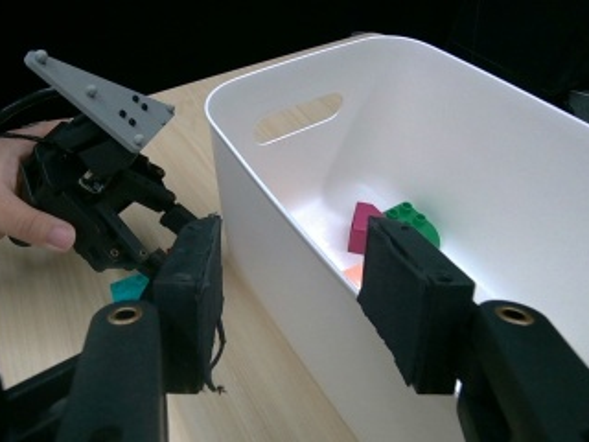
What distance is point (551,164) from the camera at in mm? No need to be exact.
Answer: Roughly 263 mm from the viewpoint.
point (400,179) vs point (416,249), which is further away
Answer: point (400,179)
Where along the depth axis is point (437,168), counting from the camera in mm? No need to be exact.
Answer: 334 mm from the camera.
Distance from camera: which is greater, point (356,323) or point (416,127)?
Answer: Point (416,127) is further.
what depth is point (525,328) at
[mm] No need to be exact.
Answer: Its depth is about 67 mm.
